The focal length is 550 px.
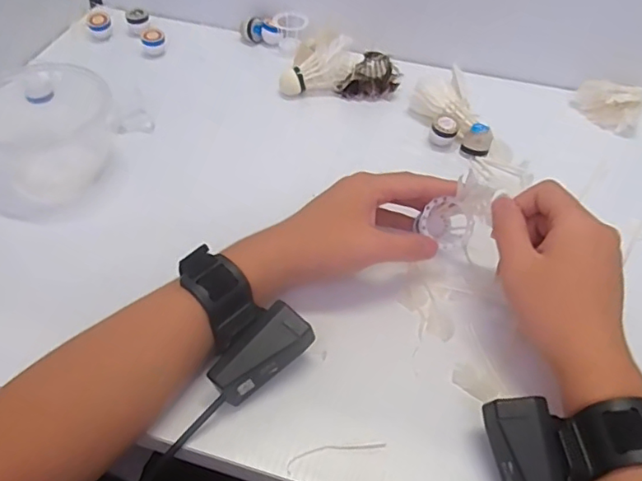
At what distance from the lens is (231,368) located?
1.104ft

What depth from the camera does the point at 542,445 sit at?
1.011ft

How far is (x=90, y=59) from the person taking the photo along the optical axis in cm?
62.9

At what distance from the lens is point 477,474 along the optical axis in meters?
0.332

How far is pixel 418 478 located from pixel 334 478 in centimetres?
5.1

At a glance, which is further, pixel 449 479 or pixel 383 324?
pixel 383 324

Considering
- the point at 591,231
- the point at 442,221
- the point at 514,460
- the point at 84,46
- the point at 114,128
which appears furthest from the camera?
the point at 84,46

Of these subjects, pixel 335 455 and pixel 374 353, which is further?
pixel 374 353

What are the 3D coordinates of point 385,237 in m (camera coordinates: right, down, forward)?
(0.046, -0.001, 0.401)

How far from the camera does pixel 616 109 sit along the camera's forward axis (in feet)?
1.900

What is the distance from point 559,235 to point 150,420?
28.0 cm

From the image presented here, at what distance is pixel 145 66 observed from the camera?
623mm

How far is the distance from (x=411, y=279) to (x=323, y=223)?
0.091 m

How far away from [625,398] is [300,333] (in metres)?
0.190

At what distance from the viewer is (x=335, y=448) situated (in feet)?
1.121

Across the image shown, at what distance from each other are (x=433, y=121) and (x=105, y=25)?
39.8 centimetres

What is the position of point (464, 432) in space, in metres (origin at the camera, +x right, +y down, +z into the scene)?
(0.092, 0.125, 0.351)

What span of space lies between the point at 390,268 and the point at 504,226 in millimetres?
100

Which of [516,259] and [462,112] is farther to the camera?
[462,112]

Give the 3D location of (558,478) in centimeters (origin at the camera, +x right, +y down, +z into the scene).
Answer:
(13.0, 13.1, 30.1)

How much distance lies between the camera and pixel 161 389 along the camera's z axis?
326 millimetres

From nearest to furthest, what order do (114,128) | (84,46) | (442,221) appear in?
(442,221) → (114,128) → (84,46)

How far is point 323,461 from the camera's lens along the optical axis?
1.099 ft
